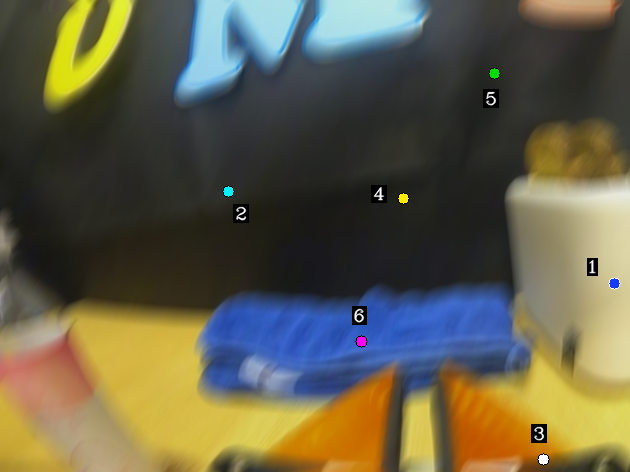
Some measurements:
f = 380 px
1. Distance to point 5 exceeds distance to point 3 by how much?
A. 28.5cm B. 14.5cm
A. 28.5cm
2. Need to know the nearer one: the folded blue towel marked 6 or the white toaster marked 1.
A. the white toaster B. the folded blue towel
A. the white toaster
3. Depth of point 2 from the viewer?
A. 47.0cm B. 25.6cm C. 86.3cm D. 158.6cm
A. 47.0cm
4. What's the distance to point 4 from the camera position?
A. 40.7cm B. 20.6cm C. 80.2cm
A. 40.7cm
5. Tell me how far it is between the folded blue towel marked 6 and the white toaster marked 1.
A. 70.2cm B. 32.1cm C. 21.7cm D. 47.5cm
C. 21.7cm
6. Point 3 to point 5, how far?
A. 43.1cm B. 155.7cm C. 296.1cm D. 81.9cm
A. 43.1cm
